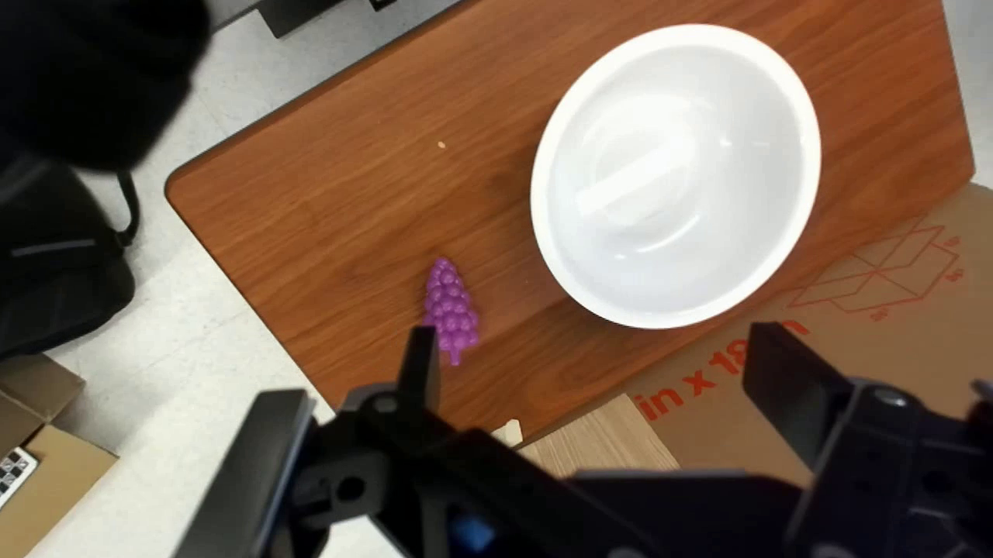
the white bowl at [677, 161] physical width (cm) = 20.0
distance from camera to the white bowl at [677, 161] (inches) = 17.5
